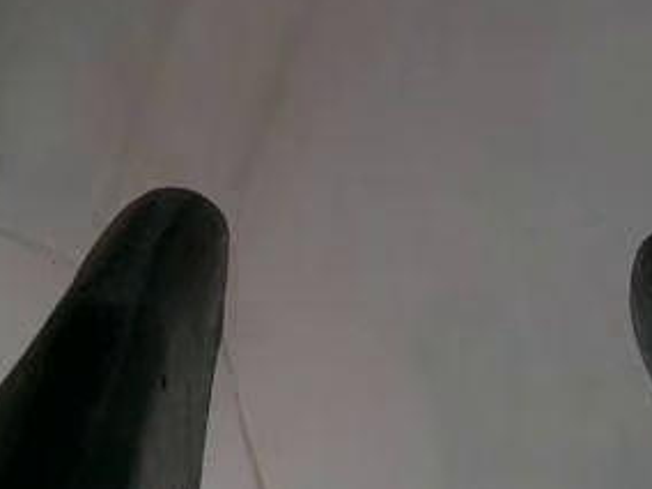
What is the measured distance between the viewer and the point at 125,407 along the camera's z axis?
66mm

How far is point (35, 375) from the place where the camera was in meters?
0.067

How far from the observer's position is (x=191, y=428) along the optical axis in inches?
3.25

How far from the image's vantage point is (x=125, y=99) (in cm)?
67.3

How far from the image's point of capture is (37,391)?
0.066m

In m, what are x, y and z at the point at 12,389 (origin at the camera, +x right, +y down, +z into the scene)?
(-0.022, 0.010, 0.067)

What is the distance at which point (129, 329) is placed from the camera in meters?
0.071

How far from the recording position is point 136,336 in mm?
71

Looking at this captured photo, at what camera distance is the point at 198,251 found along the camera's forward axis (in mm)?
89

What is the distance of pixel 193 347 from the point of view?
0.083 metres
